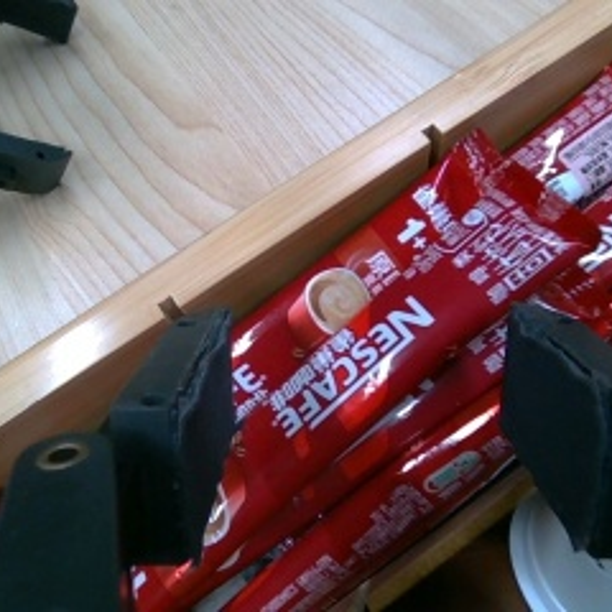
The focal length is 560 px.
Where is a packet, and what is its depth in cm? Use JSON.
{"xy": [475, 235], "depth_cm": 11.7}
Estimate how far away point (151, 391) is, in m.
0.072
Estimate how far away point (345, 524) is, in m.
0.115
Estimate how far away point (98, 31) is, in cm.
24.8
